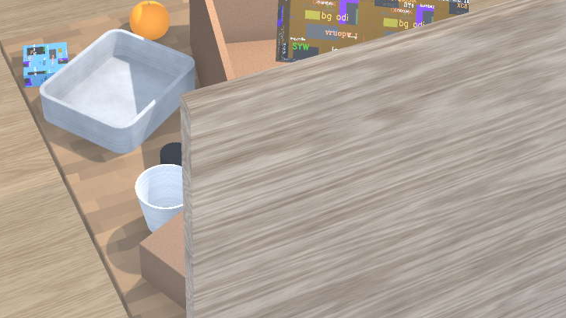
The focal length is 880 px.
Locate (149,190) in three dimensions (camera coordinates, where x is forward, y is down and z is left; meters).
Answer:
(1.322, 0.048, 0.201)

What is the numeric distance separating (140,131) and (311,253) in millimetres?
640

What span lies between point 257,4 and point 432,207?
795mm

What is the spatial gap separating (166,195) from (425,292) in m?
0.47

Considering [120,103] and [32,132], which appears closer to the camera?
[120,103]

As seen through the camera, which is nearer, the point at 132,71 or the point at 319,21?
the point at 319,21

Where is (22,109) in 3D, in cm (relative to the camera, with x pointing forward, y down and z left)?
(275.3, -15.6, 81.4)

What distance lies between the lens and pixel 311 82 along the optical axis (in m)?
0.71

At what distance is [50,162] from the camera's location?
259.3 centimetres

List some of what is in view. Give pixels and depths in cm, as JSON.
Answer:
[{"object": "cup", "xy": [160, 193], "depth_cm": 134.0}, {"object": "box", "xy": [43, 61], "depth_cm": 155.2}, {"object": "bin", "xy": [117, 90], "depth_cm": 154.7}]

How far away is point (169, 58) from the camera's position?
5.129ft

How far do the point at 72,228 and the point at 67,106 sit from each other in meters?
1.05

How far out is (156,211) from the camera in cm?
126.0

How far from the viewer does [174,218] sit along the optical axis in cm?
124.5

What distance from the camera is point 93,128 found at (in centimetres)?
142.8

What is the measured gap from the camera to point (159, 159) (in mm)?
1434

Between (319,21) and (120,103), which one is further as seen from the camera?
(120,103)

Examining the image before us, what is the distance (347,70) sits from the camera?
719 millimetres
